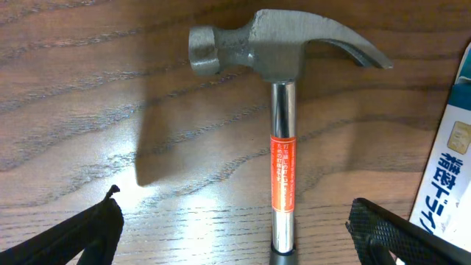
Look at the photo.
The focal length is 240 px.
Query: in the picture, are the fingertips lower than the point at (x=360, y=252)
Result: no
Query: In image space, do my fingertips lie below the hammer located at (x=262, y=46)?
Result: yes
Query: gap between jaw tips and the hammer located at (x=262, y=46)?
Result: 6.5 cm
